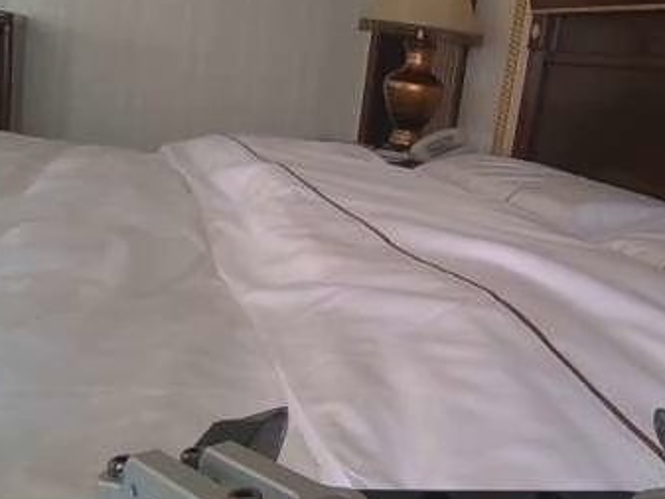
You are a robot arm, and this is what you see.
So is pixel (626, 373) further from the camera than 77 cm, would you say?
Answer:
no
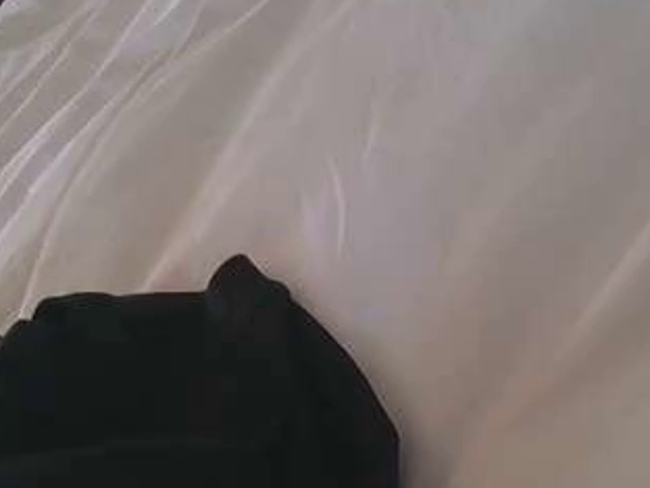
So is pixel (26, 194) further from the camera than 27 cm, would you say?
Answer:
yes
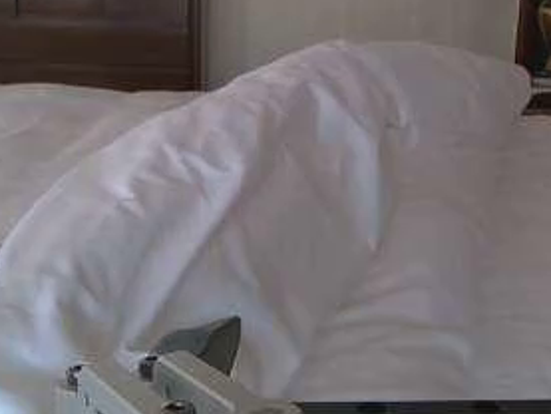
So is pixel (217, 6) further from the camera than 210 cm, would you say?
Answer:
yes
